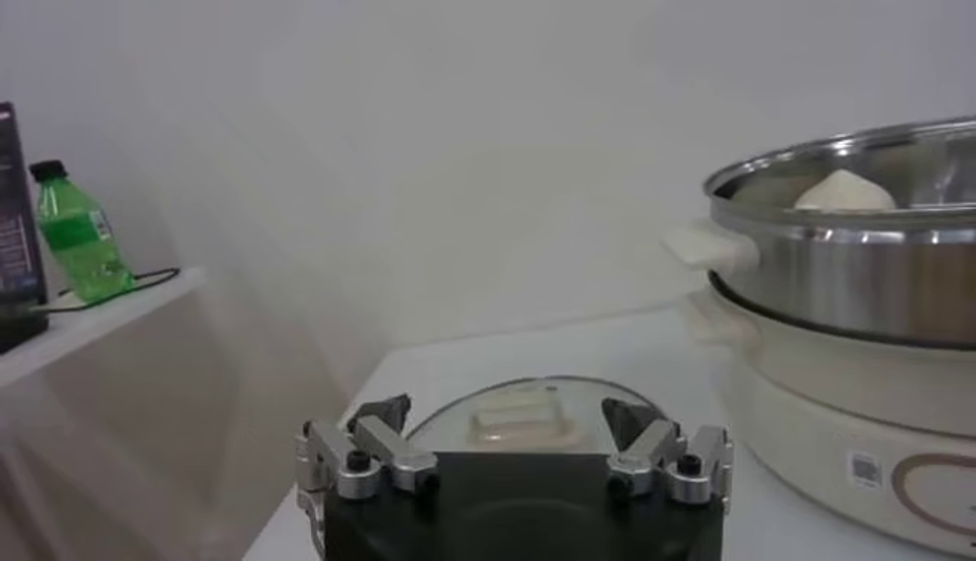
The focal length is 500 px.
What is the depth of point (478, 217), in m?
0.708
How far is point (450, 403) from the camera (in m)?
0.591
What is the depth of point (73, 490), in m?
1.056
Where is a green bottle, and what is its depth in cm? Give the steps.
Position in the image: (72, 223)
Opposite edges: (42, 162), (110, 297)
Apparent size = sqrt((110 - 42)^2 + (297 - 162)^2) = 151 px
Actual size: about 16.6 cm
Depth = focal length * actual size / apparent size = 500 * 16.6 / 151 = 55.0 cm
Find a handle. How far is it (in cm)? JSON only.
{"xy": [706, 246], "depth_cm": 34.3}
